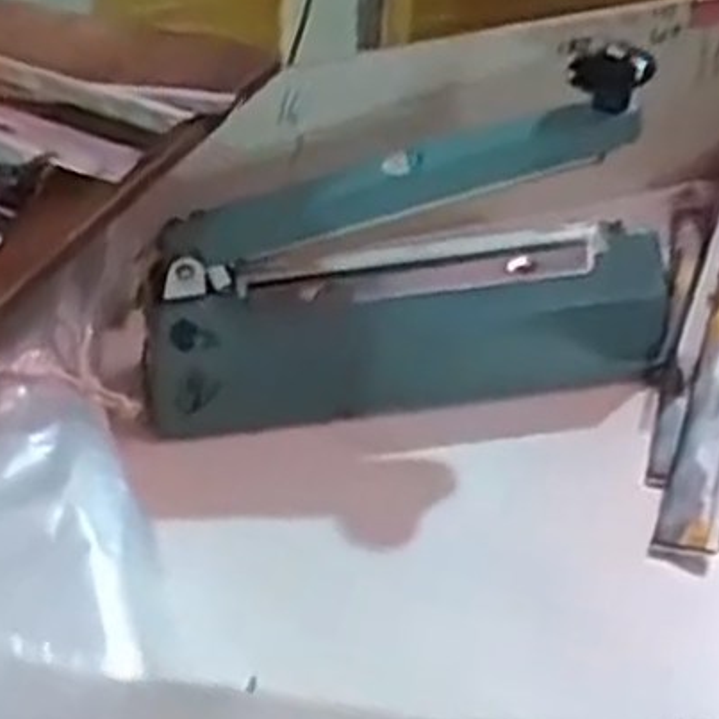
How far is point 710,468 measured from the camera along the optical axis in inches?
29.18

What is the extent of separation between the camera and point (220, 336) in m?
0.743

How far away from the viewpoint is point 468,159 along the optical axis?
73.4cm

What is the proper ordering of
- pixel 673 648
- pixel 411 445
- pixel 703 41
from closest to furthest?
pixel 673 648 < pixel 411 445 < pixel 703 41

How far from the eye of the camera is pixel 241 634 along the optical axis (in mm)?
688

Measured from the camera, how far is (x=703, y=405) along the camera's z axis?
783 millimetres

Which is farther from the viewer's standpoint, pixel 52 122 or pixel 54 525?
pixel 52 122

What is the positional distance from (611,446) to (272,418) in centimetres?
19.6

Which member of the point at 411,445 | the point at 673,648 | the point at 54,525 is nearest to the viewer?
the point at 54,525

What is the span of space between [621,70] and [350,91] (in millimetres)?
211

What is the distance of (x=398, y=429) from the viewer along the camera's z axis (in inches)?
30.42

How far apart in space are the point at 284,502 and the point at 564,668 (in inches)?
6.79

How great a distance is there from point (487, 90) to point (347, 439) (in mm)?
289

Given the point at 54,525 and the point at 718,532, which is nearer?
the point at 54,525

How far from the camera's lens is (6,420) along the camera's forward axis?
648mm

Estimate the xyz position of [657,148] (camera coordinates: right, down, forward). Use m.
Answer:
(0.219, -0.158, 0.995)

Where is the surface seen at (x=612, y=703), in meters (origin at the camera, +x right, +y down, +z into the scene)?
(0.130, 0.180, 0.691)

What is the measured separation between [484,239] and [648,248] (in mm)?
102

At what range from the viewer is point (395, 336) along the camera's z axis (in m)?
0.769

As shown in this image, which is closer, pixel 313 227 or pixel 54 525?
pixel 54 525

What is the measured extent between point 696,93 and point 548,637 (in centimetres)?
45.7

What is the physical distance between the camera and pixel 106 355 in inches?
33.51

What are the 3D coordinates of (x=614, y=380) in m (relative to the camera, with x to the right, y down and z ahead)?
(0.152, 0.013, 0.803)
